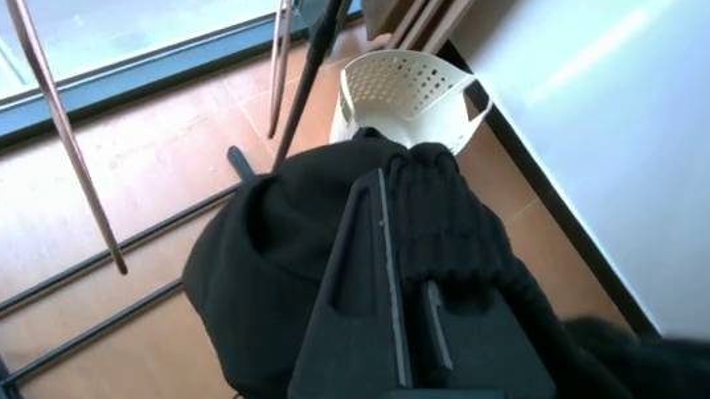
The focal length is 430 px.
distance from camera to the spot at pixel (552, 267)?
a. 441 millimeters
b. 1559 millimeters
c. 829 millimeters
b.
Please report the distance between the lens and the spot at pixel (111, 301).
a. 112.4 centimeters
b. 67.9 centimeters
a.
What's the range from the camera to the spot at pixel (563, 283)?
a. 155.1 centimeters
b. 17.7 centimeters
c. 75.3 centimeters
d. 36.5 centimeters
a.
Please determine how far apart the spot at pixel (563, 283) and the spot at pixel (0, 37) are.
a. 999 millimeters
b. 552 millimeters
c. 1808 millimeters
c.
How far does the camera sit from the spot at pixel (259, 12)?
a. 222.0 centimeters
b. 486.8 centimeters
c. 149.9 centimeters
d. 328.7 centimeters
c.
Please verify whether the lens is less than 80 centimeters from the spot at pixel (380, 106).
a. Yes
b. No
b.
